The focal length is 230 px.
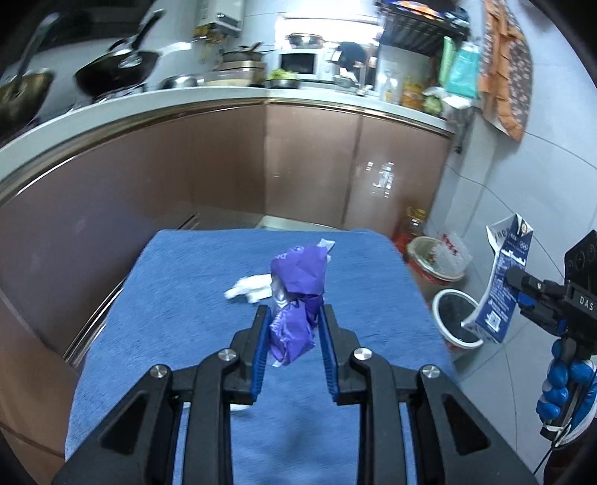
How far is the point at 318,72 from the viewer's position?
1175 millimetres

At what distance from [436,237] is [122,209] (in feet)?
3.851

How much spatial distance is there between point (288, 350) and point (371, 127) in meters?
1.072

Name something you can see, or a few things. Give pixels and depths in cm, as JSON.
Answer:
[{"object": "counter", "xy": [209, 96], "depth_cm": 53.4}, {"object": "plastic bag", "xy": [437, 257], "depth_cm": 87.8}, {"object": "crumpled purple wrapper", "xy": [297, 295], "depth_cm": 11.9}, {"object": "white-rimmed bin", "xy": [455, 317], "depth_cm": 72.4}, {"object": "oil bottle", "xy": [410, 224], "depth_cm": 104.6}, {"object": "blue towel", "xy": [187, 299], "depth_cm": 36.6}]

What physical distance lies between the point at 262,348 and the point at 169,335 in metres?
0.299

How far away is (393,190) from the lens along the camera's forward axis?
41.55 inches

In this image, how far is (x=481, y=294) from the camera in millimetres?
676

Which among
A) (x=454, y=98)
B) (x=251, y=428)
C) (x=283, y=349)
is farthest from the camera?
(x=454, y=98)

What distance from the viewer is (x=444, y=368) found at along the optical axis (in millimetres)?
278

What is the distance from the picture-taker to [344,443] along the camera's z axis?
20.3 centimetres

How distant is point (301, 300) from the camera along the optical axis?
117 millimetres

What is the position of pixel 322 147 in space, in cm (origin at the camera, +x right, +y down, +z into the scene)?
(13.1, -49.9, 102.7)

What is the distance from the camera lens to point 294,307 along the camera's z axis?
0.373 ft

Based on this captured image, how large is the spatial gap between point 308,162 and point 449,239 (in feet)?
2.492

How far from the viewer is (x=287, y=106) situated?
940mm

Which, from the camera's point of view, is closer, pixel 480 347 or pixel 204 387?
pixel 204 387

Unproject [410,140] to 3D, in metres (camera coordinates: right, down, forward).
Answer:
(0.537, -0.516, 0.884)

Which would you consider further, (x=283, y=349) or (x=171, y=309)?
(x=171, y=309)
